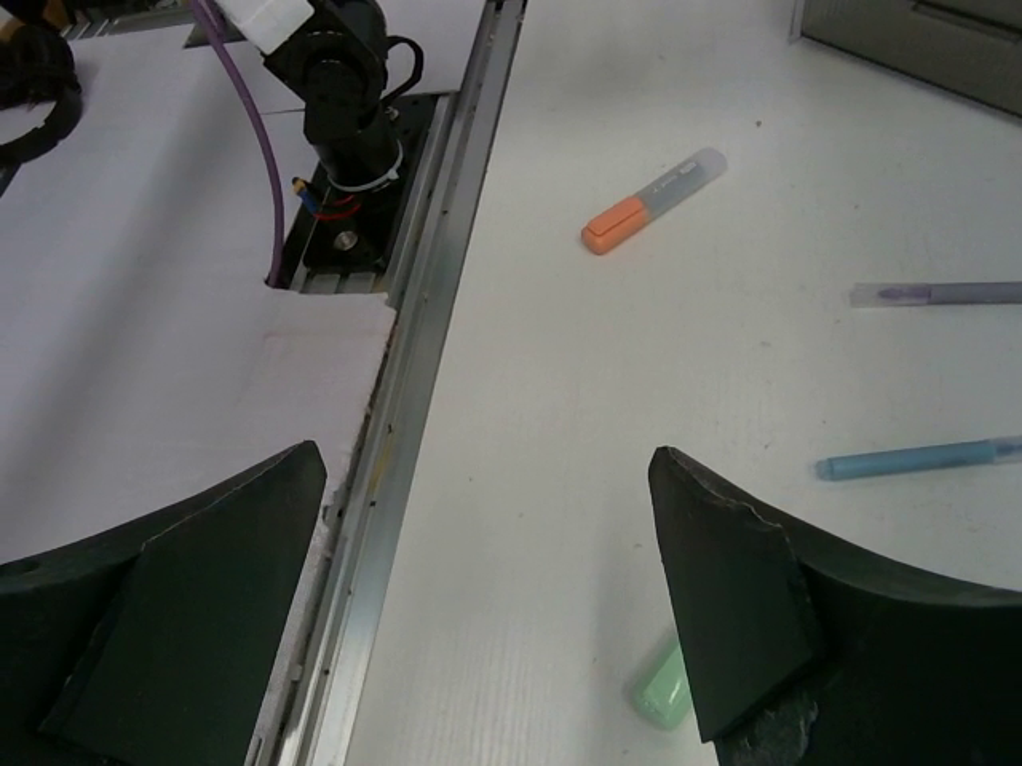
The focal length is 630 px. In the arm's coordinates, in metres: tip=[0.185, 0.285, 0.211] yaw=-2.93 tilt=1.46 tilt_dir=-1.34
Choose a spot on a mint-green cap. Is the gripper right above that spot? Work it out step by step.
Mint-green cap: pixel (658, 691)
Spot straight below the gripper: (571, 632)
Offset right in the picture ~ 0.039 m
Offset up in the picture ~ -0.030 m
Picture right, in the arm's axes = (cos(yaw), sin(yaw)) = (cos(-2.93), sin(-2.93)) = (-0.978, -0.210)
Picture up, in the arm's axes = (-sin(yaw), cos(yaw)) = (0.210, -0.978)
Move = offset right * picture right + offset up * picture up = 0.039 * (-0.978, -0.210) + (-0.030) * (0.210, -0.978) = (-0.044, 0.021) m
Goal = tip + move = (0.185, 0.285) + (-0.044, 0.021) = (0.141, 0.306) m
Distance to move = sqrt((-0.044)**2 + 0.021**2) = 0.049 m
Lined up (within 0.02 m)? 0.049 >= 0.02, so no
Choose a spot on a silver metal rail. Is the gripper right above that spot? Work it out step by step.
Silver metal rail: pixel (419, 359)
Spot straight below the gripper: (571, 632)
Offset right in the picture ~ -0.097 m
Offset up in the picture ~ 0.185 m
Picture right, in the arm's axes = (cos(yaw), sin(yaw)) = (cos(-2.93), sin(-2.93)) = (-0.978, -0.210)
Picture up, in the arm's axes = (-sin(yaw), cos(yaw)) = (0.210, -0.978)
Move = offset right * picture right + offset up * picture up = -0.097 * (-0.978, -0.210) + 0.185 * (0.210, -0.978) = (0.134, -0.161) m
Goal = tip + move = (0.185, 0.285) + (0.134, -0.161) = (0.319, 0.124) m
Distance to move = sqrt(0.134**2 + (-0.161)**2) = 0.209 m
Lined up (within 0.02 m)? 0.209 >= 0.02, so no
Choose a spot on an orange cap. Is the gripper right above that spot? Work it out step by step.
Orange cap: pixel (617, 222)
Spot straight below the gripper: (571, 632)
Offset right in the picture ~ 0.045 m
Offset up in the picture ~ 0.258 m
Picture right, in the arm's axes = (cos(yaw), sin(yaw)) = (cos(-2.93), sin(-2.93)) = (-0.978, -0.210)
Picture up, in the arm's axes = (-sin(yaw), cos(yaw)) = (0.210, -0.978)
Move = offset right * picture right + offset up * picture up = 0.045 * (-0.978, -0.210) + 0.258 * (0.210, -0.978) = (0.010, -0.262) m
Goal = tip + move = (0.185, 0.285) + (0.010, -0.262) = (0.195, 0.023) m
Distance to move = sqrt(0.010**2 + (-0.262)**2) = 0.262 m
Lined up (within 0.02 m)? 0.262 >= 0.02, so no
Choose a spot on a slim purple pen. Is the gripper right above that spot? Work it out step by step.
Slim purple pen: pixel (934, 294)
Spot straight below the gripper: (571, 632)
Offset right in the picture ~ 0.219 m
Offset up in the picture ~ 0.174 m
Picture right, in the arm's axes = (cos(yaw), sin(yaw)) = (cos(-2.93), sin(-2.93)) = (-0.978, -0.210)
Picture up, in the arm's axes = (-sin(yaw), cos(yaw)) = (0.210, -0.978)
Move = offset right * picture right + offset up * picture up = 0.219 * (-0.978, -0.210) + 0.174 * (0.210, -0.978) = (-0.178, -0.216) m
Goal = tip + move = (0.185, 0.285) + (-0.178, -0.216) = (0.007, 0.069) m
Distance to move = sqrt((-0.178)**2 + (-0.216)**2) = 0.280 m
Lined up (within 0.02 m)? 0.280 >= 0.02, so no
